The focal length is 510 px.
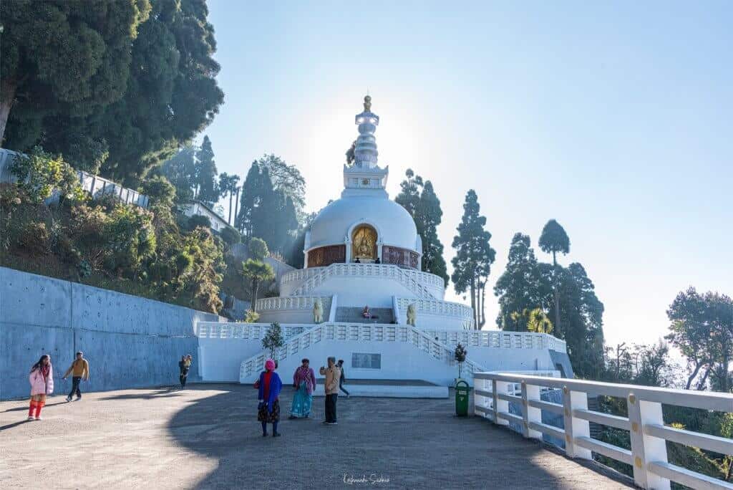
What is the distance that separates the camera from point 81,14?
71.4 ft

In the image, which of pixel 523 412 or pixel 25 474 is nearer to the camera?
pixel 25 474

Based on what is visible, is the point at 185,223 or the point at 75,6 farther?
the point at 185,223

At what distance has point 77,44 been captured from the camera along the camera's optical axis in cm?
2117

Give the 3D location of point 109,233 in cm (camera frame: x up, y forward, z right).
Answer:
(48, 2227, -1120)

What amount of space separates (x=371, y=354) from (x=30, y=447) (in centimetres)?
1621

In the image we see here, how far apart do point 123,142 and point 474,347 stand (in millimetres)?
23340

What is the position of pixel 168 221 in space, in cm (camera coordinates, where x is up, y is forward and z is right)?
(155, 3406, -1321)

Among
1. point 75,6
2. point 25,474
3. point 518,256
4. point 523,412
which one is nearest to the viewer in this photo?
point 25,474

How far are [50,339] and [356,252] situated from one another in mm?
24378

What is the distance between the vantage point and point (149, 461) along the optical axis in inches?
285

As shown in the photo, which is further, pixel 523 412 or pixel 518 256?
pixel 518 256

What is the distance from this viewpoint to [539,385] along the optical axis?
9367mm

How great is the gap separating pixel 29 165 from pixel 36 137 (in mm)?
4086

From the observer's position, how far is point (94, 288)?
19.0m

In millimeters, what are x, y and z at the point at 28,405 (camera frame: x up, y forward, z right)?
(-4213, 13438, -8907)

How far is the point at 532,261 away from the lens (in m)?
55.7

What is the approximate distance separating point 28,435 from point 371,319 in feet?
66.5

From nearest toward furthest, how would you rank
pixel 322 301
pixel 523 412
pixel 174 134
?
pixel 523 412 < pixel 322 301 < pixel 174 134

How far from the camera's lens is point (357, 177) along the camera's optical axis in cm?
4538

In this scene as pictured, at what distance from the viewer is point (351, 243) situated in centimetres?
3828

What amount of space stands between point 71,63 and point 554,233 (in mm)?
46905

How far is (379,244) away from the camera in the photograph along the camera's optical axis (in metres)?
38.1
